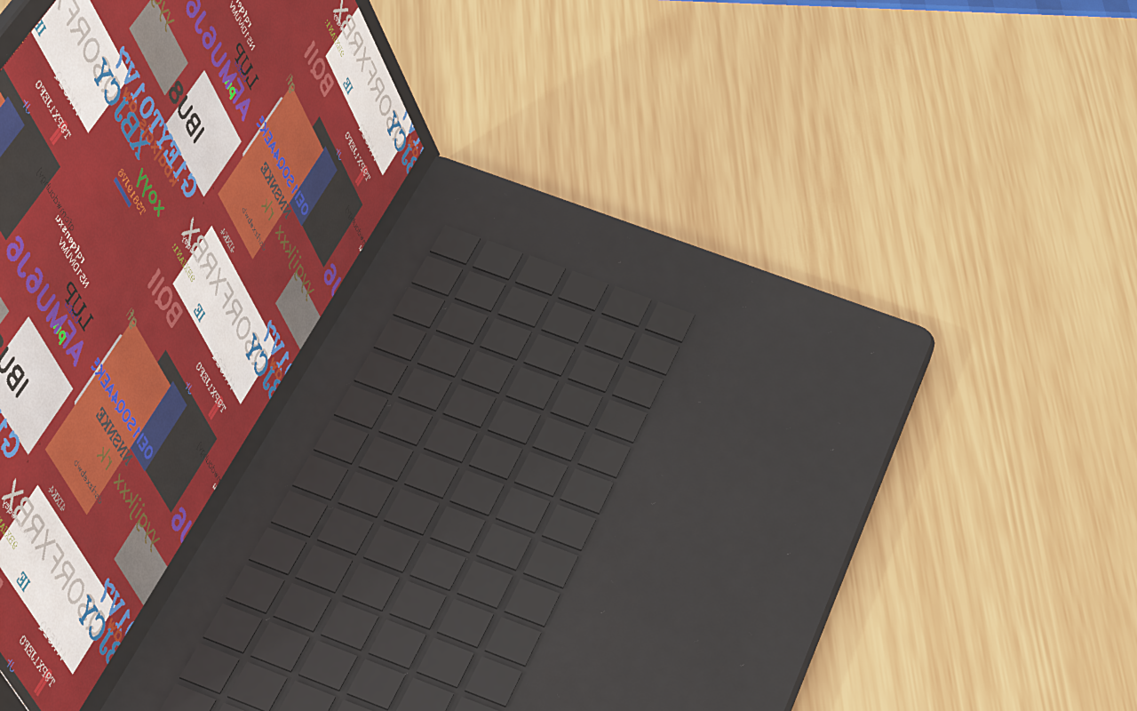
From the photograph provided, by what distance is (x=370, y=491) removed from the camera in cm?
100.5

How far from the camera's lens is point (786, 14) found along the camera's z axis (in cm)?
121.9

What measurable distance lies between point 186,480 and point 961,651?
11.77 inches

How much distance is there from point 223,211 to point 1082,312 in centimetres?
37.2

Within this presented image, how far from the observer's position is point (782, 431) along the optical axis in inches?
41.16

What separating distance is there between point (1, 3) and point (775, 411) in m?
0.398

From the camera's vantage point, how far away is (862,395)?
1.062m

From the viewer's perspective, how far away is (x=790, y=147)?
3.820ft

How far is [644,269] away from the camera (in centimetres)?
109.3

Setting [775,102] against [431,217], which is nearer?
[431,217]

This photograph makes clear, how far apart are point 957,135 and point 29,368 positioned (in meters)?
0.467

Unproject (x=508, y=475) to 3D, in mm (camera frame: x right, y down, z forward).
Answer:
(-23, 46, 1017)

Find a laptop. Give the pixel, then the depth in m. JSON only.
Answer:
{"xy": [387, 400], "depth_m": 1.035}

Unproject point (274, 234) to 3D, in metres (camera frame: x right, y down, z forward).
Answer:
(-0.113, -0.047, 1.020)

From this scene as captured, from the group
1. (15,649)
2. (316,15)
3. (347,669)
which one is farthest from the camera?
(316,15)

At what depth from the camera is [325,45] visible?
1047 mm

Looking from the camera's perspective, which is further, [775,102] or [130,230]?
[775,102]

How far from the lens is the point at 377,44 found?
1081 millimetres
